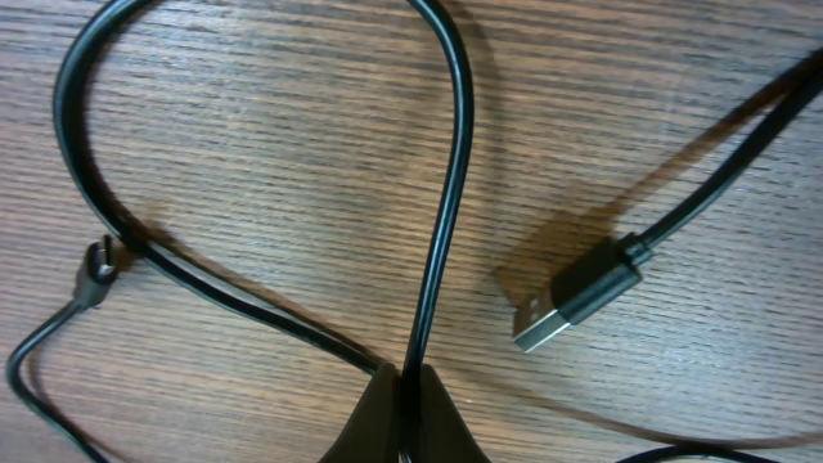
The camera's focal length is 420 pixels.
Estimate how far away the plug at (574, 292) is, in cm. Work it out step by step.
True size ≈ 3.5 cm
Endpoints: (513, 336), (645, 244)
Apparent size = √((645 - 513)² + (336 - 244)²) = 161 px
Depth = focal length · true size / apparent size = 420 · 3.5 / 161 = 9.1 cm
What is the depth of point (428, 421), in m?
0.066
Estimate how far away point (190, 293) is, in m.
0.109
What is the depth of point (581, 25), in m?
0.070
